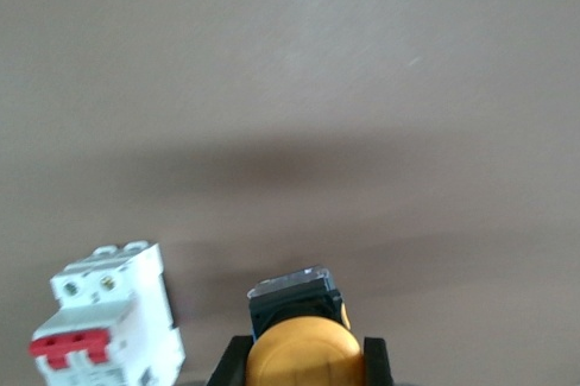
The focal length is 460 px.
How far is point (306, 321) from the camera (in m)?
0.149
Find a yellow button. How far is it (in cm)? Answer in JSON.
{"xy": [304, 374], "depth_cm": 14.3}
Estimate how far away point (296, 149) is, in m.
0.251
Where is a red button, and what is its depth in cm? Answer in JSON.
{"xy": [56, 346], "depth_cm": 19.4}
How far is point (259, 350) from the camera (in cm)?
14.3
